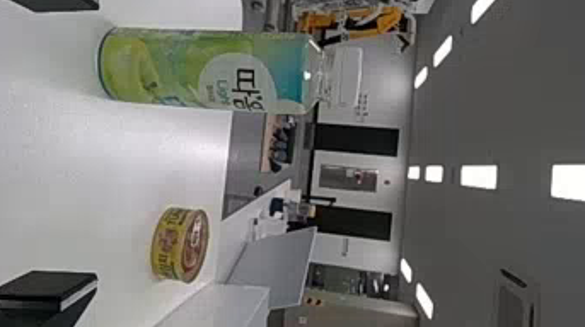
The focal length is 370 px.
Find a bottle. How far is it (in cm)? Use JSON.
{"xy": [212, 70], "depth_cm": 24.1}
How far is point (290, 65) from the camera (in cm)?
23.5
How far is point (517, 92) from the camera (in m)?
4.026
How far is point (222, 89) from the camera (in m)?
0.245
